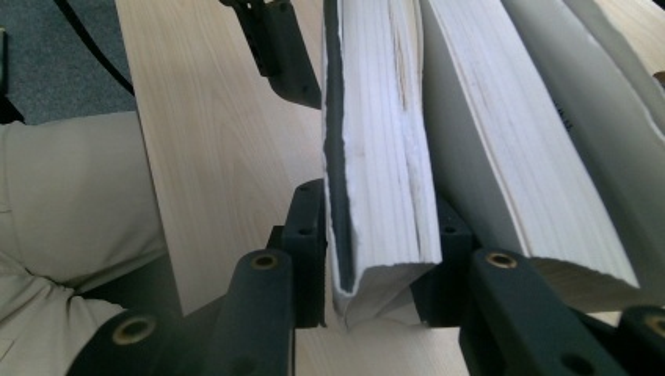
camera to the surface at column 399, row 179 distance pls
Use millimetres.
78 mm
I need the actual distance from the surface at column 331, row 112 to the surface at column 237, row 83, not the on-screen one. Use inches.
11.1 in
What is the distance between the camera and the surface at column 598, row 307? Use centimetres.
8.9 cm
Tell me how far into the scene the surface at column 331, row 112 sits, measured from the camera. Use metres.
0.085 m
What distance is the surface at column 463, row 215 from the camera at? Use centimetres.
9.4 cm
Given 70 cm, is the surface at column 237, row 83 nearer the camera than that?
Yes
